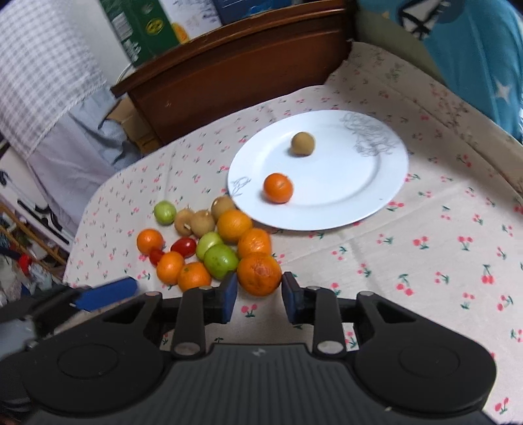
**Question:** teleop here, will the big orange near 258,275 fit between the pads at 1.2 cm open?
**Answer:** No.

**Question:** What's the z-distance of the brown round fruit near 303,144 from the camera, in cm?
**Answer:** Approx. 27 cm.

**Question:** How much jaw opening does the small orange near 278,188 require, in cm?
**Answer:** Approx. 3 cm.

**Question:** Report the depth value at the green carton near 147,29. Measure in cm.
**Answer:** Approx. 30 cm.

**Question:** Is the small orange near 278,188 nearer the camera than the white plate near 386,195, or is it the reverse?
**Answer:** The white plate.

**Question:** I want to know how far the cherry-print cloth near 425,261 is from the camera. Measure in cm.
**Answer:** Approx. 16 cm.

